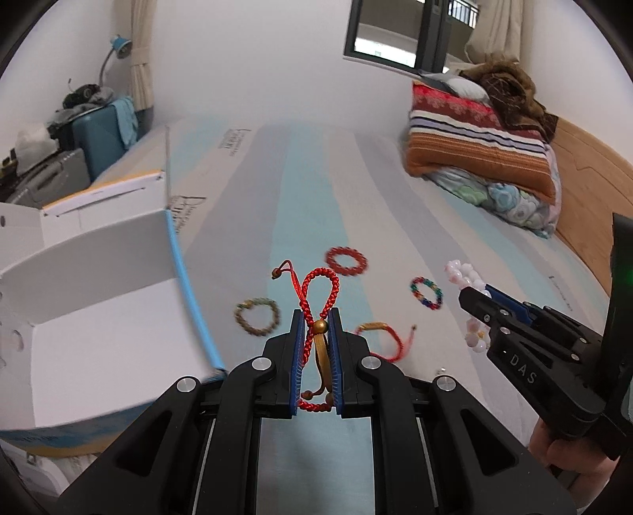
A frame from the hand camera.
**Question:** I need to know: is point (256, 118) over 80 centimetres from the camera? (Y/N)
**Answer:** Y

